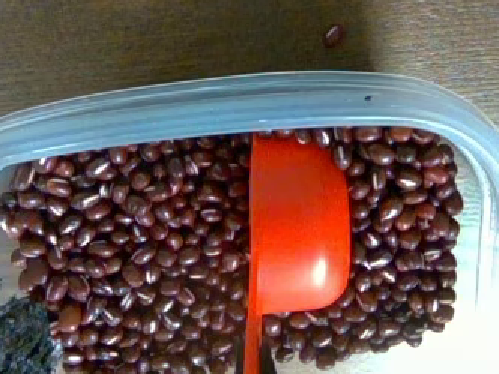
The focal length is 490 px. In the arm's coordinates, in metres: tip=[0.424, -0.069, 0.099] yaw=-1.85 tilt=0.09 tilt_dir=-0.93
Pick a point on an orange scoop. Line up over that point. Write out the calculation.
Orange scoop: pixel (299, 190)
Where the gripper would land: (282, 219)
Error right in the image ≈ 0.004 m
Error up in the image ≈ 0.006 m
Image right, in the arm's axes = (cos(yaw), sin(yaw)) = (cos(-1.85), sin(-1.85)) = (-0.276, -0.961)
Image up, in the arm's axes = (-sin(yaw), cos(yaw)) = (0.961, -0.276)
Move = error right · image right + error up · image up = 0.004 · (-0.276, -0.961) + 0.006 · (0.961, -0.276) = (0.005, -0.005) m
Target = tip + move = (0.424, -0.069) + (0.005, -0.005) = (0.429, -0.074) m
Length of the move = √(0.005² + (-0.005)²) = 0.007 m
Lined up before the move (within 0.02 m)? 0.007 < 0.02, so yes
